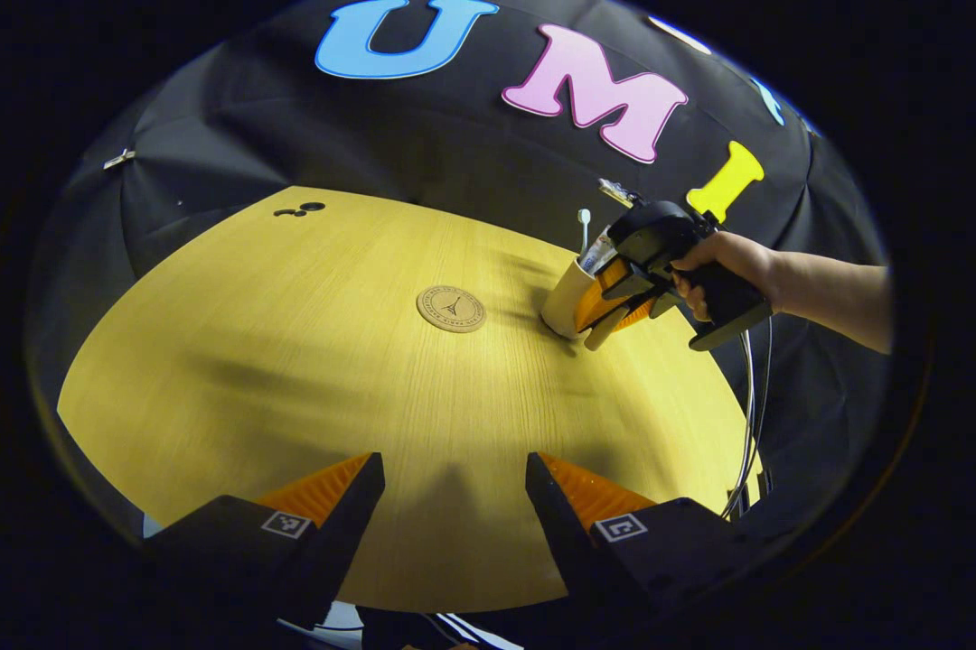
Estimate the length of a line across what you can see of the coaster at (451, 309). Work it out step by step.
True size ≈ 9.0 cm
Edges: (418, 298), (485, 320)
Apparent size = √((485 - 418)² + (320 - 298)²) = 71 px
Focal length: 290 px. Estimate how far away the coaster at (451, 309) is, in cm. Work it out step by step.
Distance from the camera = focal length × true size / apparent size = 290 × 9.0 / 71 = 36.8 cm
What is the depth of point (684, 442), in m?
0.280
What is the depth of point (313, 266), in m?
0.347
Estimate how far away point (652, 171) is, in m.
0.437
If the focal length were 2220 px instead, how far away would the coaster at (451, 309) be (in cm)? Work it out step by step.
Distance from the camera = focal length × true size / apparent size = 2220 × 9.0 / 71 = 281.4 cm
